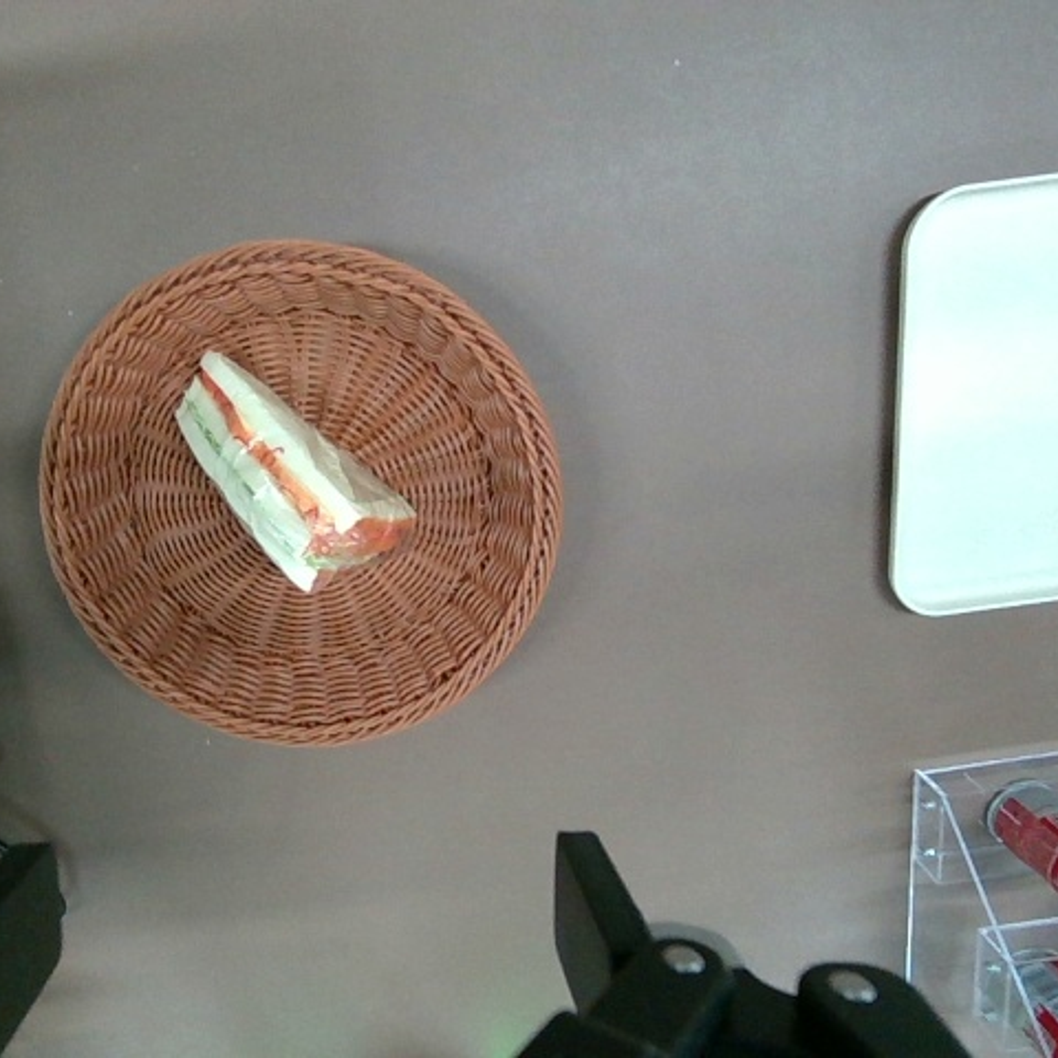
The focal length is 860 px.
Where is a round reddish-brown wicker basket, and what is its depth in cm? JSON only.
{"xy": [159, 596], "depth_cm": 53.5}
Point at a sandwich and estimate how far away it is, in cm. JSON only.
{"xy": [287, 470], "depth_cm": 42.5}
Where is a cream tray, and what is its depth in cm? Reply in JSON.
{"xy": [1017, 397], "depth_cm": 52.6}
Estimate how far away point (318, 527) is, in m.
0.410
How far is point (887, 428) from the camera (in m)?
0.533
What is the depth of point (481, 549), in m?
0.531
